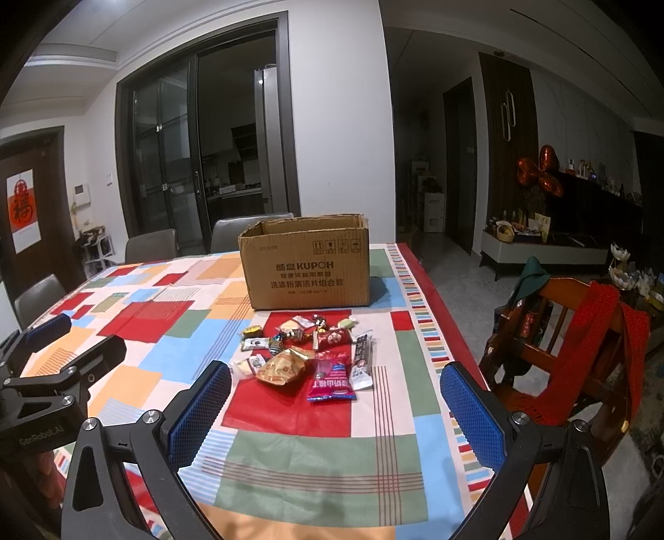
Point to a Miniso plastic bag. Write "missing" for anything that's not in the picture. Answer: missing
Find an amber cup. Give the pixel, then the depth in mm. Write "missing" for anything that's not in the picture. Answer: missing
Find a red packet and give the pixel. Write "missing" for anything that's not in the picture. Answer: column 331, row 381
